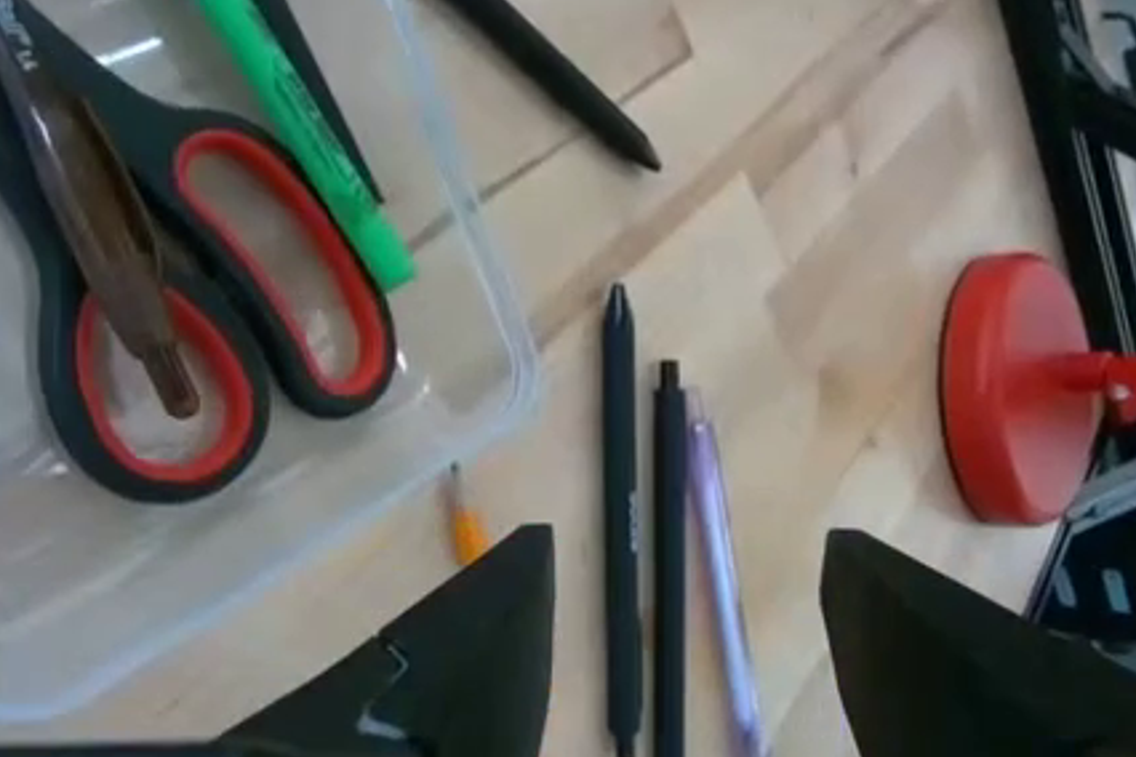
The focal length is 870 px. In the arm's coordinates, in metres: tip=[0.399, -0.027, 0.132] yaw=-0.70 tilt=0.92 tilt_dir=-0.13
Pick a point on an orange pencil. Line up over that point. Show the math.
Orange pencil: at (465, 526)
Where the gripper would land: (247, 537)
Gap right in the image: about 0.057 m
Gap up in the image: about 0.001 m
Image right, in the arm's axes = (cos(yaw), sin(yaw)) = (cos(-0.70), sin(-0.70)) = (0.765, -0.644)
Image up, in the arm's axes = (-sin(yaw), cos(yaw)) = (0.644, 0.765)
Move = gap right * image right + gap up * image up = 0.057 * (0.765, -0.644) + 0.001 * (0.644, 0.765) = (0.044, -0.036) m
Target = tip + move = (0.399, -0.027) + (0.044, -0.036) = (0.443, -0.063) m
Length of the move = sqrt(0.044^2 + (-0.036)^2) = 0.057 m
Lined up already (within 0.02 m)? 0.057 >= 0.02, so no
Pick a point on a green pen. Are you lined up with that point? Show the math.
Green pen: at (222, 9)
Where the gripper would land: (247, 537)
Gap right in the image: about -0.019 m
Gap up in the image: about 0.110 m
Image right, in the arm's axes = (cos(yaw), sin(yaw)) = (cos(-0.70), sin(-0.70)) = (0.765, -0.644)
Image up, in the arm's axes = (-sin(yaw), cos(yaw)) = (0.644, 0.765)
Move = gap right * image right + gap up * image up = -0.019 * (0.765, -0.644) + 0.110 * (0.644, 0.765) = (0.056, 0.096) m
Target = tip + move = (0.399, -0.027) + (0.056, 0.096) = (0.455, 0.069) m
Length of the move = sqrt(0.056^2 + 0.096^2) = 0.111 m
Lined up (within 0.02 m)? 0.111 >= 0.02, so no
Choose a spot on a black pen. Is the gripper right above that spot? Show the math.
Black pen: at (620, 323)
Where the gripper would land: (247, 537)
Gap right in the image: about 0.109 m
Gap up in the image: about 0.063 m
Image right, in the arm's axes = (cos(yaw), sin(yaw)) = (cos(-0.70), sin(-0.70)) = (0.765, -0.644)
Image up, in the arm's axes = (-sin(yaw), cos(yaw)) = (0.644, 0.765)
Move = gap right * image right + gap up * image up = 0.109 * (0.765, -0.644) + 0.063 * (0.644, 0.765) = (0.124, -0.022) m
Target = tip + move = (0.399, -0.027) + (0.124, -0.022) = (0.523, -0.049) m
Length of the move = sqrt(0.124^2 + (-0.022)^2) = 0.126 m
Lined up (within 0.02 m)? 0.126 >= 0.02, so no
